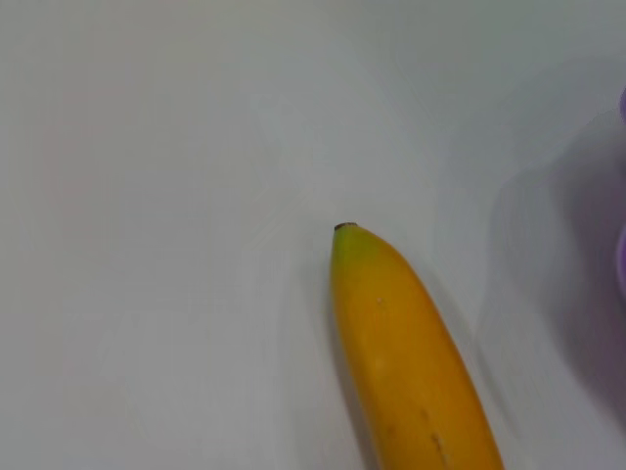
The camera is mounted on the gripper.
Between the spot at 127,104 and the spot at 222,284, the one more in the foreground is the spot at 222,284.
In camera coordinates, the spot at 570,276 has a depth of 23.8 cm.
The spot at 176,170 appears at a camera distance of 25.7 cm.
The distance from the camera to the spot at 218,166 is 25.8 cm.
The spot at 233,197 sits 25.2 cm from the camera.
